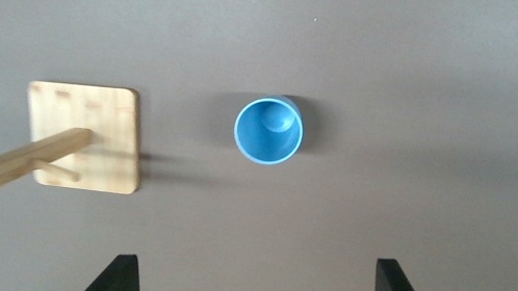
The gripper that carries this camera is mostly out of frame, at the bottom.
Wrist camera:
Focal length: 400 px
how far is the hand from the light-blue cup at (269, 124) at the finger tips around 16.0 in
